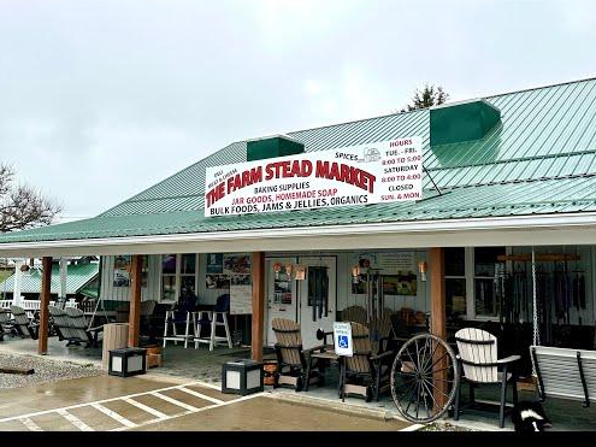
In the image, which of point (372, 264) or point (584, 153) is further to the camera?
point (372, 264)

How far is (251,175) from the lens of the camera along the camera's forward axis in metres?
10.0

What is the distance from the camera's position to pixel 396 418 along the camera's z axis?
283 inches

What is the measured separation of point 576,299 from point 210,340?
8028 mm

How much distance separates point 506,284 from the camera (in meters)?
9.58

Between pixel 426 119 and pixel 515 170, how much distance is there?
464 cm

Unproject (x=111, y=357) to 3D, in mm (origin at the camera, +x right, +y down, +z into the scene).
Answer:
(-3456, 2474, 10482)

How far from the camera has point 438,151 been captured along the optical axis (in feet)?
38.3

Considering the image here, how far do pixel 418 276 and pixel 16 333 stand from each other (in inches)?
455

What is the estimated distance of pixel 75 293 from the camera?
21.4 metres

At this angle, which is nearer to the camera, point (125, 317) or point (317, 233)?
point (317, 233)

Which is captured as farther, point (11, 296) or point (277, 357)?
point (11, 296)

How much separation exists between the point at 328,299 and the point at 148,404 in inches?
195

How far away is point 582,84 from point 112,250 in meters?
10.6

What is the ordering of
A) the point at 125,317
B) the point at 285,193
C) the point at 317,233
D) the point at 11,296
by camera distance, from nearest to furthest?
the point at 317,233 → the point at 285,193 → the point at 125,317 → the point at 11,296

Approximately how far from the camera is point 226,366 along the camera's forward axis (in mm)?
8809

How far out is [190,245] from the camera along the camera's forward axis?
32.6ft

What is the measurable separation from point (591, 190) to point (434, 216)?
1992 millimetres

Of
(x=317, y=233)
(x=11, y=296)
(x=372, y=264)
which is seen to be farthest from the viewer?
(x=11, y=296)

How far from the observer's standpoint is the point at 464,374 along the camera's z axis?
23.2 feet

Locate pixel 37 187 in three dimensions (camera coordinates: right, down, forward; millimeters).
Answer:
(-14920, -2076, 32333)

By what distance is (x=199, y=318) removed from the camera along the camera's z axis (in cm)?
1409

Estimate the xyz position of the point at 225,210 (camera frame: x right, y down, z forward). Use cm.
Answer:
(-133, -25, 1040)
